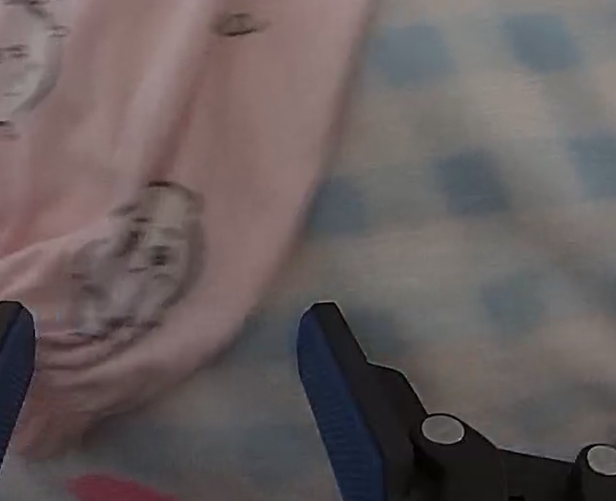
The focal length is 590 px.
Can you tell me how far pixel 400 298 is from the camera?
4.93 inches

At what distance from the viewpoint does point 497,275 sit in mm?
123

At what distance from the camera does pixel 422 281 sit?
0.411 ft

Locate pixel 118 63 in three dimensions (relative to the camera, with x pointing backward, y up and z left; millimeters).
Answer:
(-132, 45, 45)

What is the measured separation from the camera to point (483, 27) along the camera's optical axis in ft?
0.424

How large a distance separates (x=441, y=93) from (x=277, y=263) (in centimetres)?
5.3

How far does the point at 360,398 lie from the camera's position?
0.296 ft

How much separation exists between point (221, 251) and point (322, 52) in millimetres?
50

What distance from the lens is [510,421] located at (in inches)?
4.77

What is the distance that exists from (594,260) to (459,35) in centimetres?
6.0

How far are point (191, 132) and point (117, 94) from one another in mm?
21

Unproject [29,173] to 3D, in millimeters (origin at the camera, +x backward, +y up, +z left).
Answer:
(-135, 19, 70)

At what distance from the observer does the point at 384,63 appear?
130mm

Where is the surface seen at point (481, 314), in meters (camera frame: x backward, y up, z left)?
(-0.123, -0.014, -0.038)

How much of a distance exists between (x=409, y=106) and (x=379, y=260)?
34mm

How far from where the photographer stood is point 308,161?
127 mm

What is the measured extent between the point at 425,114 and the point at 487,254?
33 mm

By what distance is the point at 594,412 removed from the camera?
0.394ft
